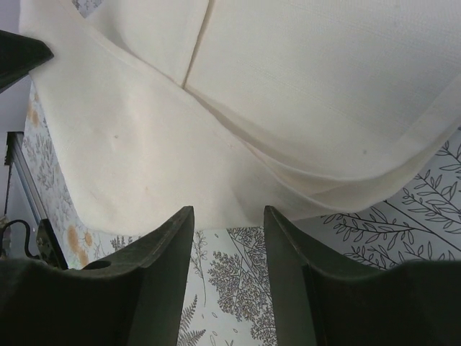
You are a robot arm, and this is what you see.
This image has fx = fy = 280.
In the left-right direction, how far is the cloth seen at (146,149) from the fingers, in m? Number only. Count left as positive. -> 0.071
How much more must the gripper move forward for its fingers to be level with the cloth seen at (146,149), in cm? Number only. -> 9.1
